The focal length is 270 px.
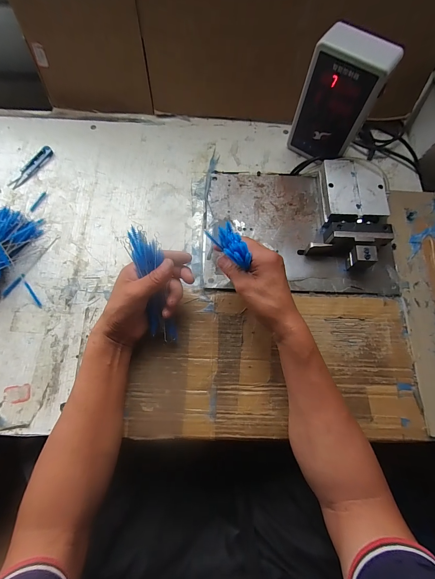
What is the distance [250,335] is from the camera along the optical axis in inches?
16.25

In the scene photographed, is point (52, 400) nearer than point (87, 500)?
No

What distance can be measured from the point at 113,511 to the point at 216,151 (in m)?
0.649

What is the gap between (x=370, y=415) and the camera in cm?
38.1

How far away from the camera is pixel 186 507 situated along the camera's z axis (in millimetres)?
446

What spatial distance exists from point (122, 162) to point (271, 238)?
12.88 inches

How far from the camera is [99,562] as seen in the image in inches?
14.67

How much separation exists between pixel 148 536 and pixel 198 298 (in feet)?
1.215

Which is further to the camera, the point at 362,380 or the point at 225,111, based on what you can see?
the point at 225,111

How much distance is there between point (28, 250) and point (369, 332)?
1.872 ft

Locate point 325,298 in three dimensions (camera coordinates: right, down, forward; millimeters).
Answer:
(173, 15, 432)

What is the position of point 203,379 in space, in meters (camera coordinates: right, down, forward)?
(-0.021, 0.131, 0.392)

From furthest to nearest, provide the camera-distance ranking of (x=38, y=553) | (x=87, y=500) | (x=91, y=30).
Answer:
(x=91, y=30)
(x=87, y=500)
(x=38, y=553)

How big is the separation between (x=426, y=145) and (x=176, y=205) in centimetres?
48.7

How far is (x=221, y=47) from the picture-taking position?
49.7 centimetres

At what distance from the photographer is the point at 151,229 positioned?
0.479 m

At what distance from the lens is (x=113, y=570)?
37.2 cm

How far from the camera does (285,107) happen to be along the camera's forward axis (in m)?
0.554

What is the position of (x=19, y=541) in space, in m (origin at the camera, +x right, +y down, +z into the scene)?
(-0.202, 0.257, 0.275)

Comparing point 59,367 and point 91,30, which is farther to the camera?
point 91,30

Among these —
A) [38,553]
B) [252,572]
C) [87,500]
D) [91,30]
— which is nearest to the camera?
[38,553]

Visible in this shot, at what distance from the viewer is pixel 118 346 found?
358 millimetres

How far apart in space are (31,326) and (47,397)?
0.110 m
